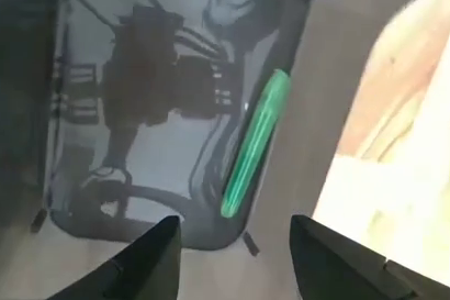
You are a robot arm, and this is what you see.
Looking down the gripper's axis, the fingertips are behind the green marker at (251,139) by 0.096 m.
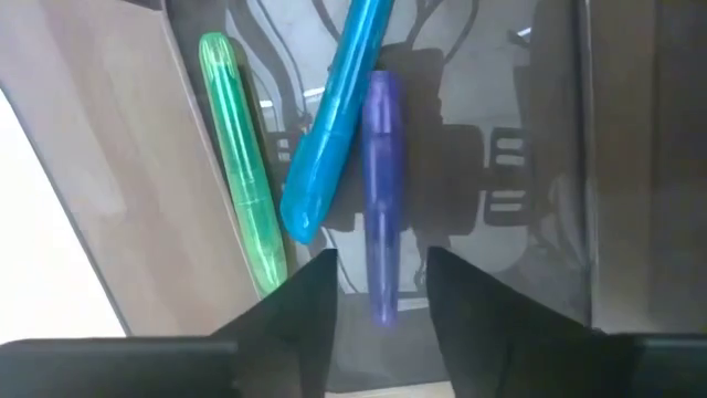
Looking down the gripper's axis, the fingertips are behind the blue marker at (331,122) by 0.010 m.
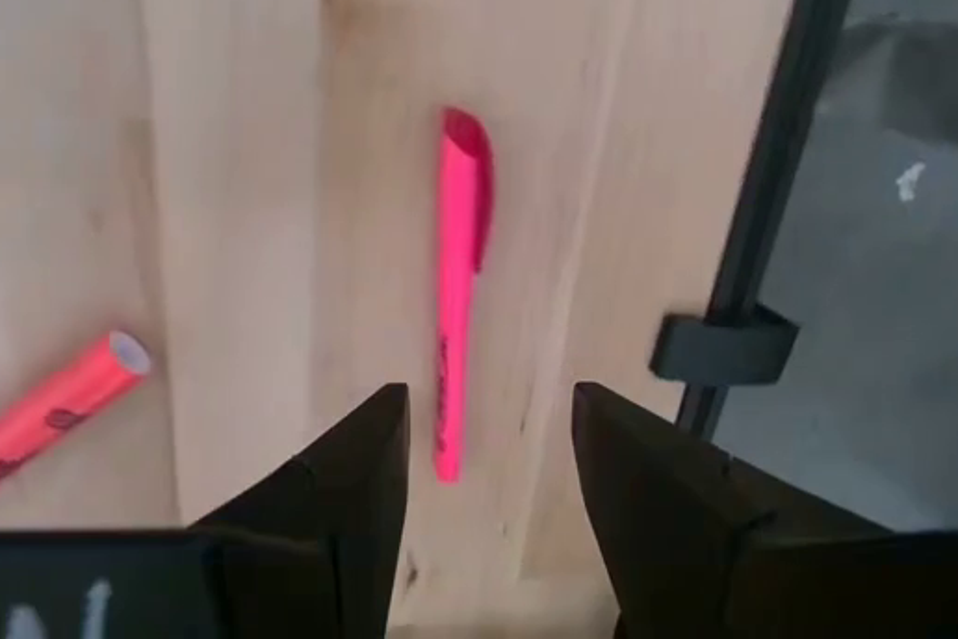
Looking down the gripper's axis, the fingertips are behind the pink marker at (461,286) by 0.096 m.
